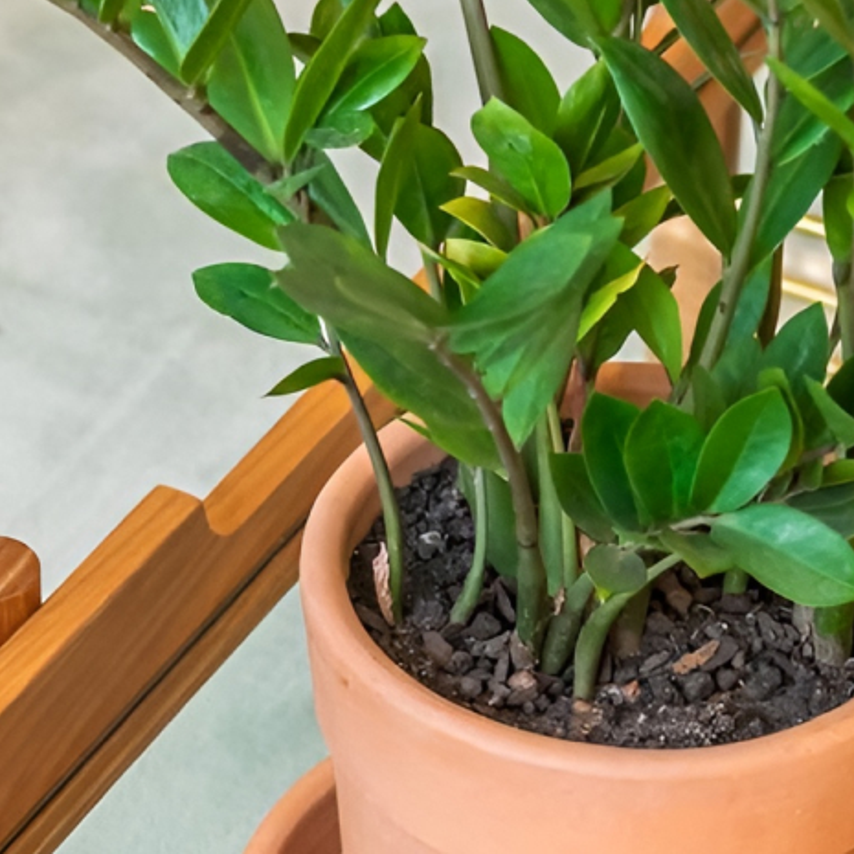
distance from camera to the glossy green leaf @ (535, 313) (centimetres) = 94.4
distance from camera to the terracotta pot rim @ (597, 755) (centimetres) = 103.8
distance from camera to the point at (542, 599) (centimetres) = 111.1
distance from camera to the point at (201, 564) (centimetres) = 137.8
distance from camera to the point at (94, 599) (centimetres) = 133.8
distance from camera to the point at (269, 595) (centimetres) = 142.1
